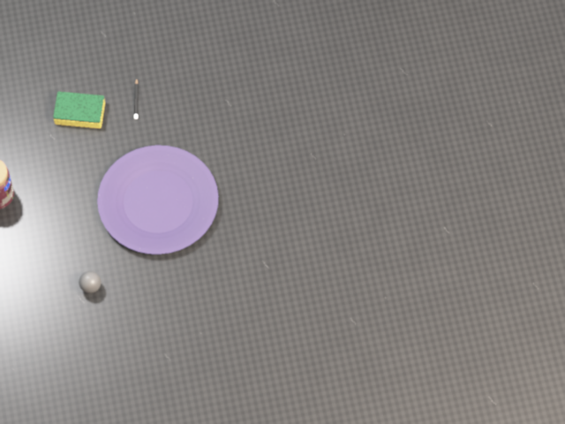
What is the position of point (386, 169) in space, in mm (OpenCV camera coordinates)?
(207, -86, 4069)

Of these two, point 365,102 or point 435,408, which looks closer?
point 435,408

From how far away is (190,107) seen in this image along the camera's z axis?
412.7 cm

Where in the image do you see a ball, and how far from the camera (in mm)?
(89, 282), 3915 mm

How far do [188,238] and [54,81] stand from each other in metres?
0.456

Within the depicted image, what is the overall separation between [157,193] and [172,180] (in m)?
0.040

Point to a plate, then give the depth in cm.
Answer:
(157,200), 403.3 cm

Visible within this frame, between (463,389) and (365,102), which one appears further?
(365,102)

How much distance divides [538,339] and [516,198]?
303 millimetres

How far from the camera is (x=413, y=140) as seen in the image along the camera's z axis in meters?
4.097

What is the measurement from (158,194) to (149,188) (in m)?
0.022

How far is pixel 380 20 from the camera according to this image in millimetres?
4217

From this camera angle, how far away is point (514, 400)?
386.0 centimetres

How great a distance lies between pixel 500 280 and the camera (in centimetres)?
396.6

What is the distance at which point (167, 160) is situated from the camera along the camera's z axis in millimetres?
4063

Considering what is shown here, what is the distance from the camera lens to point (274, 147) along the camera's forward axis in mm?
4089

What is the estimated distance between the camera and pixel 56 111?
4.090 m

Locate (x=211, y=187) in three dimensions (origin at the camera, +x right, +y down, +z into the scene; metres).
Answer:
(-0.141, -0.048, 4.033)
